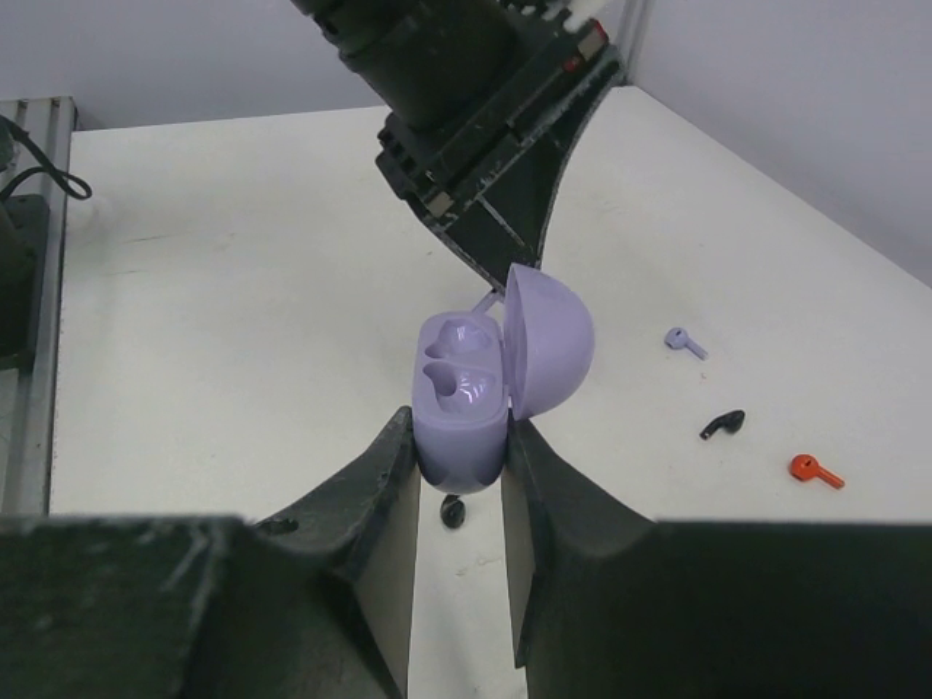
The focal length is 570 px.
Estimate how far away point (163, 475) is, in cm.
31.4
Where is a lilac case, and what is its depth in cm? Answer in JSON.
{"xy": [471, 370], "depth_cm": 12.4}
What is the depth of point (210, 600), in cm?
3.3
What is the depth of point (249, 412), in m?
0.348
